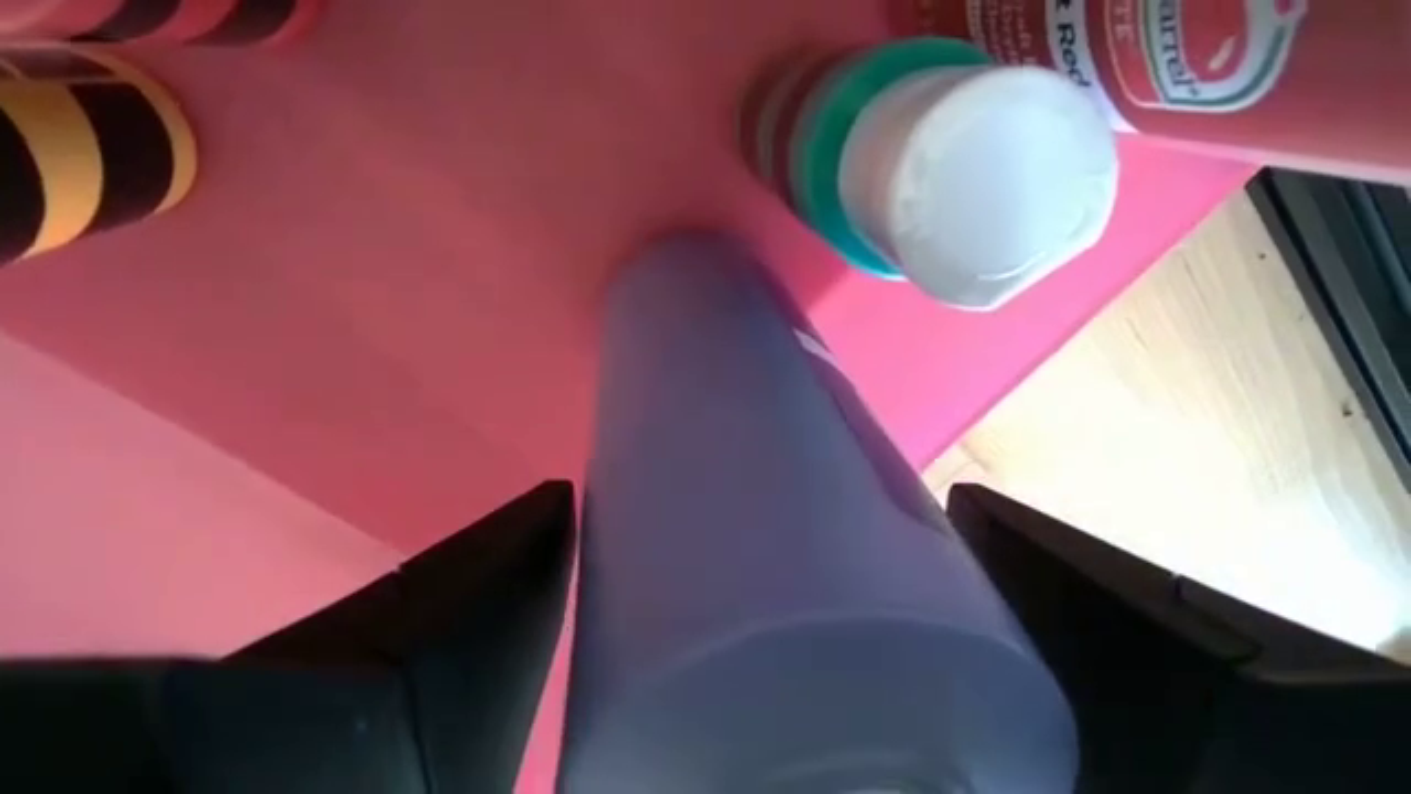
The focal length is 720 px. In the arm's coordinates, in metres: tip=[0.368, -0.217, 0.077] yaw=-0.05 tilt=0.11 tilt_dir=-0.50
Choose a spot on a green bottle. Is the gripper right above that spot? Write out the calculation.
Green bottle: pixel (949, 164)
Going straight down, the gripper lands at: (710, 328)
Error right in the image ≈ 0.016 m
Error up in the image ≈ 0.052 m
Image right, in the arm's axes = (cos(yaw), sin(yaw)) = (cos(-0.05), sin(-0.05)) = (0.999, -0.050)
Image up, in the arm's axes = (-sin(yaw), cos(yaw)) = (0.050, 0.999)
Move = error right · image right + error up · image up = 0.016 · (0.999, -0.050) + 0.052 · (0.050, 0.999) = (0.019, 0.051) m
Target = tip + move = (0.368, -0.217) + (0.019, 0.051) = (0.387, -0.166) m
Length of the move = √(0.019² + 0.051²) = 0.054 m
Lined up (within 0.02 m)? 0.054 ≥ 0.02, so no
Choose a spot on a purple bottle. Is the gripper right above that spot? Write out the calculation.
Purple bottle: pixel (770, 550)
Going straight down, the gripper lands at: (710, 328)
Error right in the image ≈ -0.008 m, ignoring height (the point only appears right of the landing spot because of the viewpoint)
Error up in the image ≈ 0.021 m, ignoring height (the point only appears below the landing spot because of the viewpoint)
Image right, in the arm's axes = (cos(yaw), sin(yaw)) = (cos(-0.05), sin(-0.05)) = (0.999, -0.050)
Image up, in the arm's axes = (-sin(yaw), cos(yaw)) = (0.050, 0.999)
Move = error right · image right + error up · image up = -0.008 · (0.999, -0.050) + 0.021 · (0.050, 0.999) = (-0.007, 0.021) m
Target = tip + move = (0.368, -0.217) + (-0.007, 0.021) = (0.361, -0.196) m
Length of the move = √((-0.007)² + 0.021²) = 0.022 m
Lined up (within 0.02 m)? 0.022 ≥ 0.02, so no
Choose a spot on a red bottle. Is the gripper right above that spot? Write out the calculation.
Red bottle: pixel (1147, 65)
Going straight down, the gripper lands at: (710, 328)
Error right in the image ≈ 0.044 m
Error up in the image ≈ 0.062 m
Image right, in the arm's axes = (cos(yaw), sin(yaw)) = (cos(-0.05), sin(-0.05)) = (0.999, -0.050)
Image up, in the arm's axes = (-sin(yaw), cos(yaw)) = (0.050, 0.999)
Move = error right · image right + error up · image up = 0.044 · (0.999, -0.050) + 0.062 · (0.050, 0.999) = (0.047, 0.060) m
Target = tip + move = (0.368, -0.217) + (0.047, 0.060) = (0.415, -0.157) m
Length of the move = √(0.047² + 0.060²) = 0.076 m
Lined up (within 0.02 m)? 0.076 ≥ 0.02, so no
